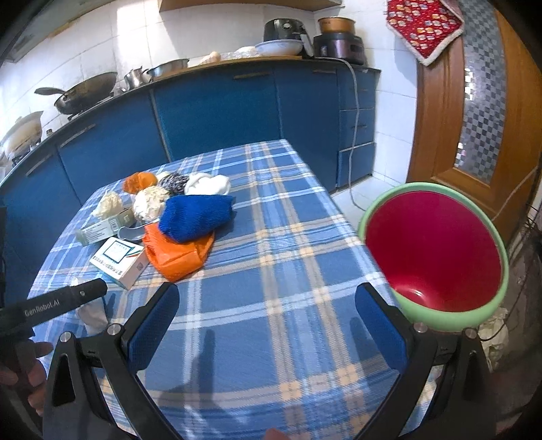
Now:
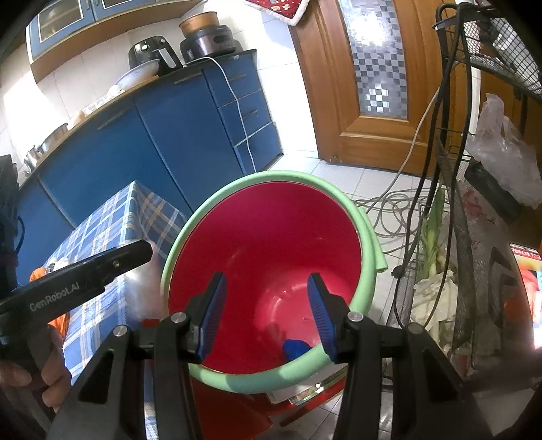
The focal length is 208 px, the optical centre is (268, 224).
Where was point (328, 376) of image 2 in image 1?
hidden
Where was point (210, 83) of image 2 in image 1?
[338, 85]
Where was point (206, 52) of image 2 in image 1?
[339, 55]
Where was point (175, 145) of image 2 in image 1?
[295, 126]
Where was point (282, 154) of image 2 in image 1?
[371, 175]
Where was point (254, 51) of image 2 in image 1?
[378, 72]
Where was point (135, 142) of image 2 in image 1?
[263, 107]
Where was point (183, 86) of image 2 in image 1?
[318, 77]
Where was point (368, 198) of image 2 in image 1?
hidden
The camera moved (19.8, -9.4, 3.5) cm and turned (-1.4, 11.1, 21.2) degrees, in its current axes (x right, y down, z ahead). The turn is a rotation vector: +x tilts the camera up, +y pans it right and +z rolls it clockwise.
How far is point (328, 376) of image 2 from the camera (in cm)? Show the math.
In image 1: hidden, so can't triangulate
Depth by eye ≈ 29.4 cm
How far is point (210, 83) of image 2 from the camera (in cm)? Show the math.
In image 1: (338, 85)
Lens distortion: too large to triangulate
Depth by eye ≈ 82.1 cm
